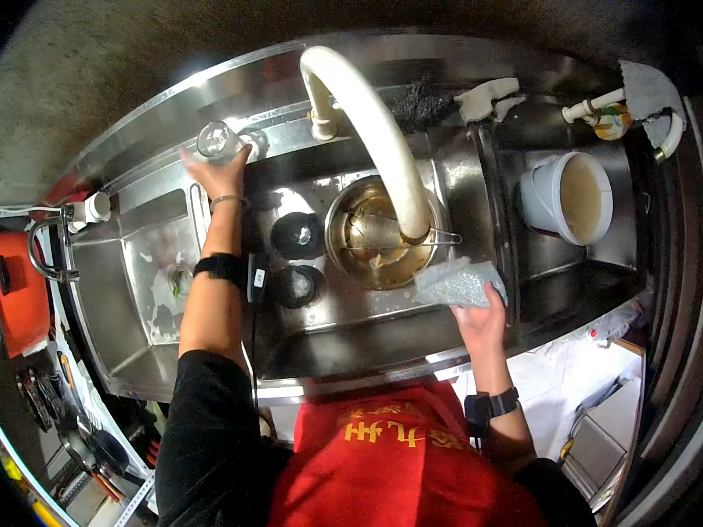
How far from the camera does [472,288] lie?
0.413m

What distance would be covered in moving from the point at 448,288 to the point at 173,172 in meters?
0.574

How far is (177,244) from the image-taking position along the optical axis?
70.5 centimetres

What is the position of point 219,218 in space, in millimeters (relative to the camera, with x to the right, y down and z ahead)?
(-185, -61, 341)

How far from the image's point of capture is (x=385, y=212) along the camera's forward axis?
2.304 feet

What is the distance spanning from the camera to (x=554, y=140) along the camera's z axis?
0.524 m

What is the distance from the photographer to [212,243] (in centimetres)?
33.0

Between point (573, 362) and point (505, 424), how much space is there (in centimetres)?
191.7

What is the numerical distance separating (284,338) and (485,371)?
0.510 m

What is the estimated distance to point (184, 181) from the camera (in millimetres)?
429

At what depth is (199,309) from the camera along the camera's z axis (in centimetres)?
28.3

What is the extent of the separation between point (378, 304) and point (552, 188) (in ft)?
1.778

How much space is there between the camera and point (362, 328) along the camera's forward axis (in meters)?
0.732

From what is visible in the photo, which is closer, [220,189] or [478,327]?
[220,189]

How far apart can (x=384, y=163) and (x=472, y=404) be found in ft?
1.228

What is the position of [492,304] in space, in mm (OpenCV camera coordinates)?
(222, 66, 381)

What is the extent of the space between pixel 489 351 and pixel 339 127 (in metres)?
0.440

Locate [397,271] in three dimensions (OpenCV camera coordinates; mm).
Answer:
(111, 20, 649)

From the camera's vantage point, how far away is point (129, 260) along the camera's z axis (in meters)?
0.713
